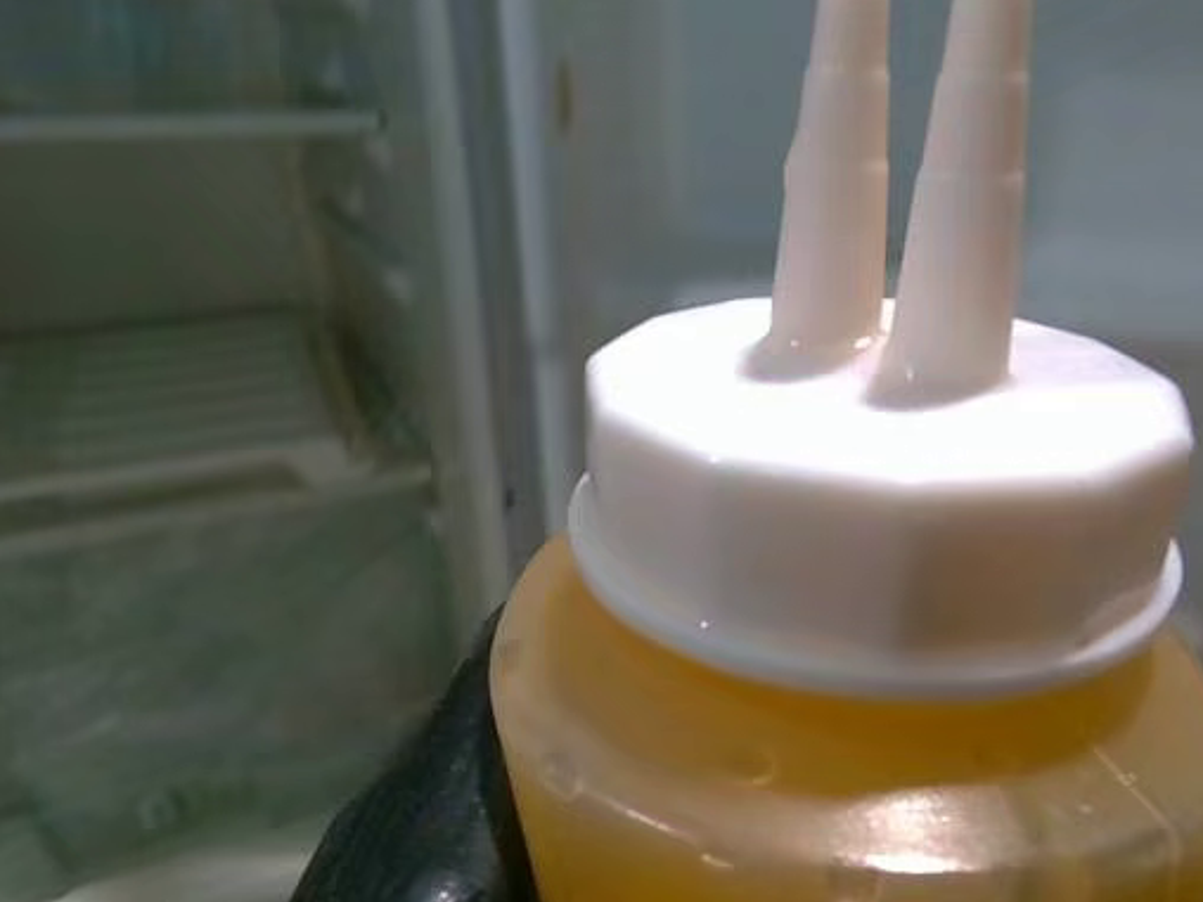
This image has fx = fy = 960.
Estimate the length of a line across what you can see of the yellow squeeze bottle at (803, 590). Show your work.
Actual size ≈ 4.6 cm
Edges: (496, 642), (1173, 529)
Size in pixels = √((1173 - 496)² + (642 - 529)²) = 686 px
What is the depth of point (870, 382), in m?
0.062
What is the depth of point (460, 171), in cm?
35.8
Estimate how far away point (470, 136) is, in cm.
35.2
